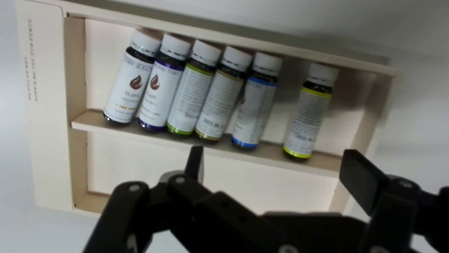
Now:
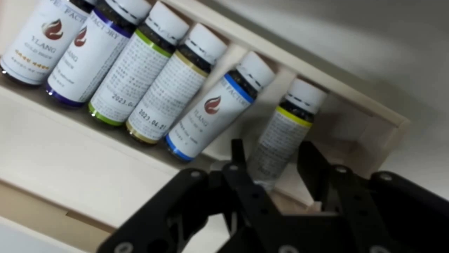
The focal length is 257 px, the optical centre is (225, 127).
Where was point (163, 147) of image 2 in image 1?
[226, 140]
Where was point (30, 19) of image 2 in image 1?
[118, 80]
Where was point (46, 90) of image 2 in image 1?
[140, 124]
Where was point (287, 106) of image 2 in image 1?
[309, 85]
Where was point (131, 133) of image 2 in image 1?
[200, 136]
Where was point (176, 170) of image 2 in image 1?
[240, 153]
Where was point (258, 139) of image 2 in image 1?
[293, 114]
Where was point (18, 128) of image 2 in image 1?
[121, 155]
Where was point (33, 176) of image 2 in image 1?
hidden
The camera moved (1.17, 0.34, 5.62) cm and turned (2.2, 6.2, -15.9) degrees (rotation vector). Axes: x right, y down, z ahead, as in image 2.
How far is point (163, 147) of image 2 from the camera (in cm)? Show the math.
In image 1: (226, 140)
Lens distortion: small
Without the rotation = (226, 140) rotated by (-2.2, -6.2, 15.9) degrees = (193, 146)
Parallax in x = 193 - 163 = 30 px
Pixels from centre = 193 - 225 = -32 px
Depth = (focal length * move right - pixels from centre * move ahead) / parallax = (257 * 1.17 - (-32) * 5.62) / 30 = (300.69 - (-179.84)) / 30 = 480.53 / 30 = 16.0 cm
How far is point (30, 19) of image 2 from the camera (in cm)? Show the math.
In image 1: (118, 80)
Lens distortion: small
Without the rotation = (118, 80) rotated by (-2.2, -6.2, 15.9) degrees = (102, 55)
Parallax in x = 102 - 30 = 72 px
Pixels from centre = 102 - 225 = -123 px
Depth = (focal length * move right - pixels from centre * move ahead) / parallax = (257 * 1.17 - (-123) * 5.62) / 72 = (300.69 - (-691.26)) / 72 = 991.95 / 72 = 13.8 cm
